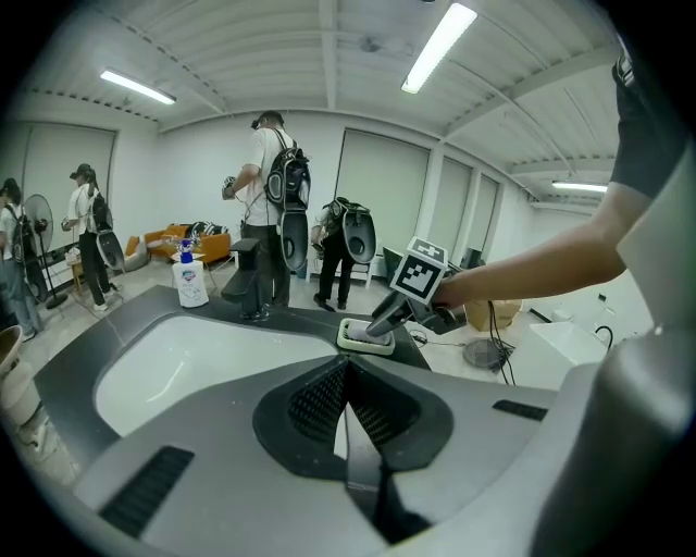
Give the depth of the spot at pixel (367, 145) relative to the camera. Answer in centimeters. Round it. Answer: 235 centimeters.
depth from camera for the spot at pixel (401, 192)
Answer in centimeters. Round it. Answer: 264 centimeters.
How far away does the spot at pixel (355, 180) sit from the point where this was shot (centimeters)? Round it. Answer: 255 centimeters.
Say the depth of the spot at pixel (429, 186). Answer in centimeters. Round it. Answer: 250 centimeters.
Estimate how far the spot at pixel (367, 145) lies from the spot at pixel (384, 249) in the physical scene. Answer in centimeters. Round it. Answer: 184 centimeters.
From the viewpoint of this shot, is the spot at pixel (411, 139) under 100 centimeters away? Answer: No.
